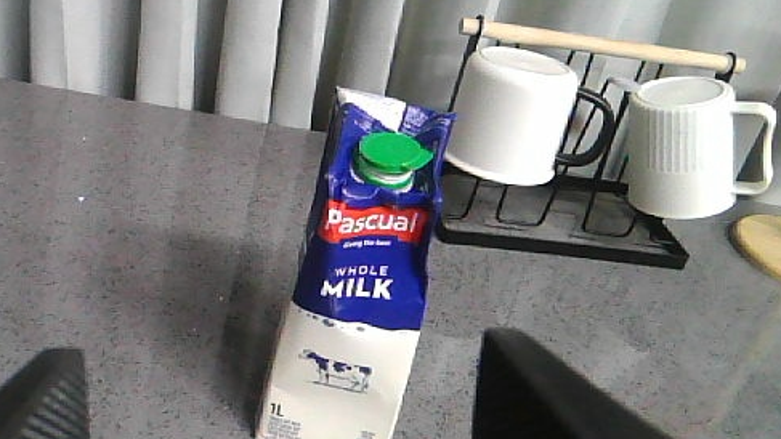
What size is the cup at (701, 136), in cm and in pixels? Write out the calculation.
Actual size ≈ 11.3 cm
Edge pixels: (701, 77), (701, 217)
Size in the image = 217 − 77 = 140 px
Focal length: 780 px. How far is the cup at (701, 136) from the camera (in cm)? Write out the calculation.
Depth = focal length × actual size / size in the image = 780 × 11.3 / 140 = 63.0 cm
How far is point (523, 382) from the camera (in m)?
0.097
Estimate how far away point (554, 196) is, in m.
0.767
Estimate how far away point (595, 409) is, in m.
0.090
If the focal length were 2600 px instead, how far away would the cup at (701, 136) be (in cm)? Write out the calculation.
Depth = focal length × actual size / size in the image = 2600 × 11.3 / 140 = 209.9 cm
